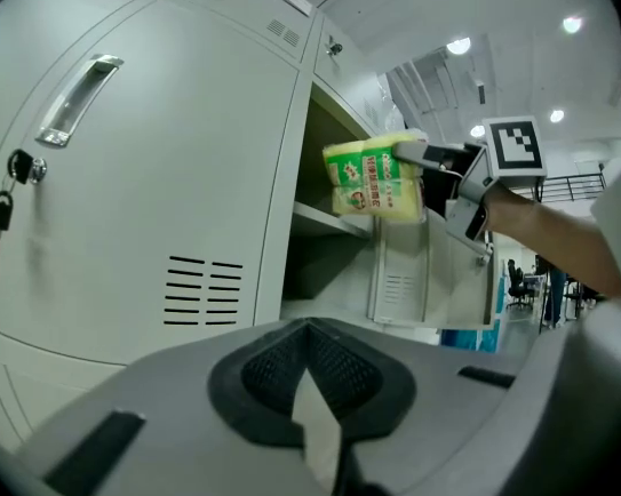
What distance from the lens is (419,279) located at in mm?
330

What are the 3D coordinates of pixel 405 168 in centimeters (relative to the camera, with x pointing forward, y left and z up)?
(21.2, -13.5, 11.0)

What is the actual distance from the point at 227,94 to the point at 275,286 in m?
0.22

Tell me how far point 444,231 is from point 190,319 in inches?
17.29

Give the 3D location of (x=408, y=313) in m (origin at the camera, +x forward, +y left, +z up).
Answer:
(0.329, -0.207, -0.141)

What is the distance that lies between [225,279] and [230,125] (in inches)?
6.21

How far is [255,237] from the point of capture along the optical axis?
0.17 meters

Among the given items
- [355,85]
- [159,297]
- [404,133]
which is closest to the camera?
[159,297]

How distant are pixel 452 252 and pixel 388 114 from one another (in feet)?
2.19

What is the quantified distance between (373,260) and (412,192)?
0.761 ft

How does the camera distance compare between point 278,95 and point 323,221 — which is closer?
point 278,95

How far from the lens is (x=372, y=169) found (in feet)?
0.79

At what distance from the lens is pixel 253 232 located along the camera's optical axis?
0.17m

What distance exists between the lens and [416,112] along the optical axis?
3.39 m

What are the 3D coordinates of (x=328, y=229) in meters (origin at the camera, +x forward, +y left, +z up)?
(0.379, -0.041, 0.042)

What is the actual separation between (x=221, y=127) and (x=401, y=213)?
0.862 feet

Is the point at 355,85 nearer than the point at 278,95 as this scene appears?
No

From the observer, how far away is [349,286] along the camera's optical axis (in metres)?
0.47

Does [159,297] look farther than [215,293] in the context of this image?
No

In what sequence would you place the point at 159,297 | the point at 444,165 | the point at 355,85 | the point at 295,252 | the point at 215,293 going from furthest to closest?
the point at 295,252, the point at 355,85, the point at 444,165, the point at 215,293, the point at 159,297

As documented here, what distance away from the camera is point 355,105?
314 mm

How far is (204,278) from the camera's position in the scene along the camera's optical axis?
0.14 metres

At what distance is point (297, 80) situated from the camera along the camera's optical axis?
0.664 feet
